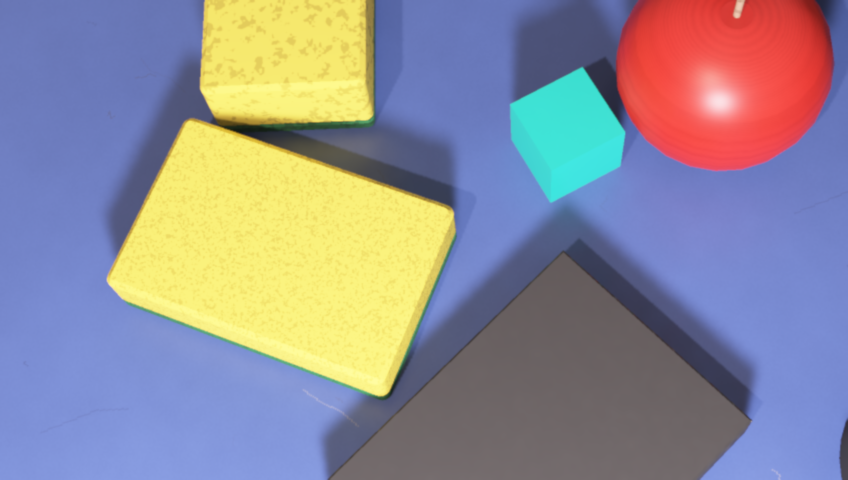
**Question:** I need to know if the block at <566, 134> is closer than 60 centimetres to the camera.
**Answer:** yes

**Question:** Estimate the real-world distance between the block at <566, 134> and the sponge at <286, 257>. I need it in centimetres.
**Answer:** 11.1

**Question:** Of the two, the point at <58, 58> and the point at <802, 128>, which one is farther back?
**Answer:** point at <58, 58>

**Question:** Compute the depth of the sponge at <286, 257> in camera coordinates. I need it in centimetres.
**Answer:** 49.2

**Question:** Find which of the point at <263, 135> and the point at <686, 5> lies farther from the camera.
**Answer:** point at <263, 135>

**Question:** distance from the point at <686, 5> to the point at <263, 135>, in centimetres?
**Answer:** 17.3

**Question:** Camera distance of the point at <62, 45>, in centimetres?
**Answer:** 56.0

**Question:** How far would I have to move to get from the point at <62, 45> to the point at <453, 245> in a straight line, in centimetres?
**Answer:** 18.5

